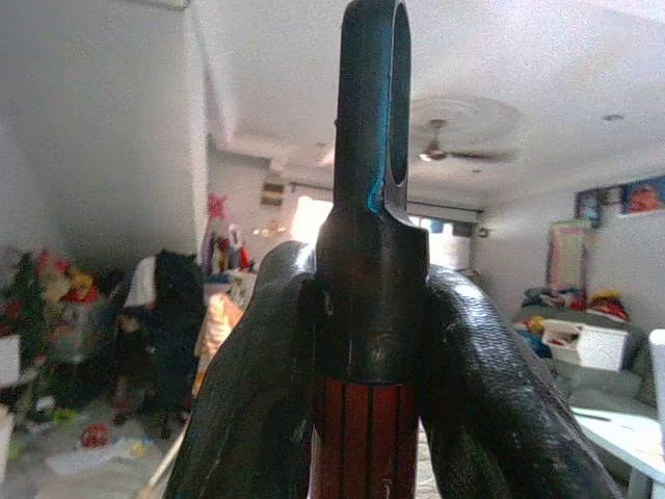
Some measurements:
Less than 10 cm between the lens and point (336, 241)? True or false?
True.

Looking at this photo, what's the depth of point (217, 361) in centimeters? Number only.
6.5

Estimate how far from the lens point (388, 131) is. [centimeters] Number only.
7.4

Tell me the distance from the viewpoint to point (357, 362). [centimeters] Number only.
7.4

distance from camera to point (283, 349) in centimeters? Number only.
6.4

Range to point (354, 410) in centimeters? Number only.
7.6

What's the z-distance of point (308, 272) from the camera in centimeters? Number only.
7.7

